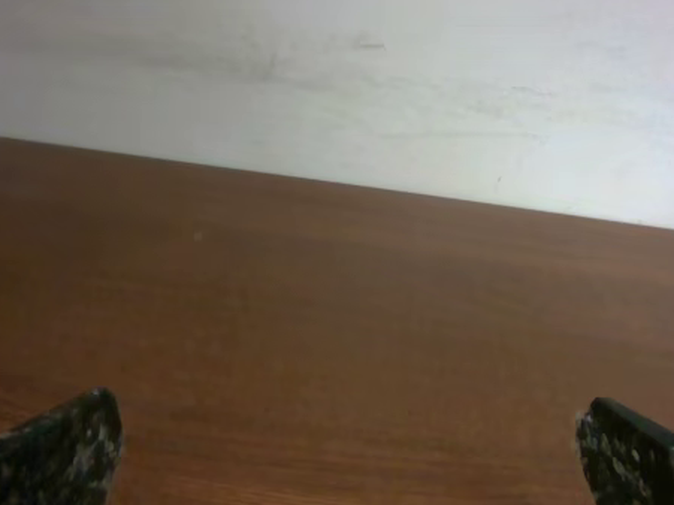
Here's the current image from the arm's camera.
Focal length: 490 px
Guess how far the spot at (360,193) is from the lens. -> 59.9 cm
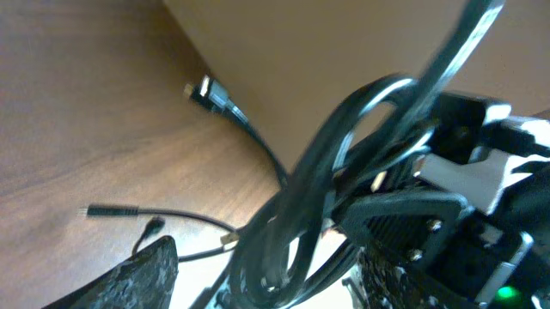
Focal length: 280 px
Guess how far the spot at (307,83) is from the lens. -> 81.7 cm
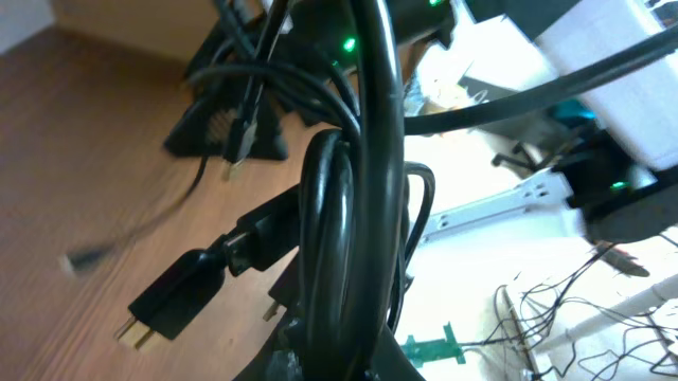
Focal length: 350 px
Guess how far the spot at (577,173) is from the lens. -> 33.4 cm
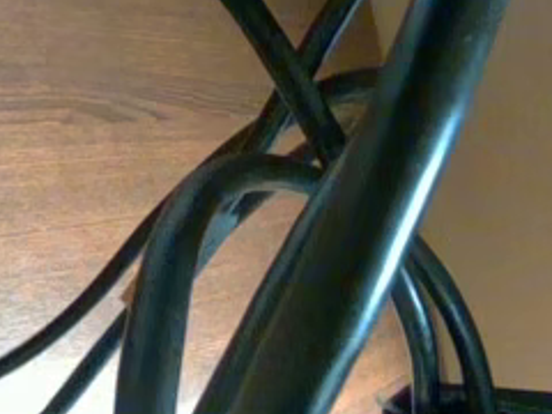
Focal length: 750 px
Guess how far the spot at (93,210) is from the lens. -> 52.8 cm
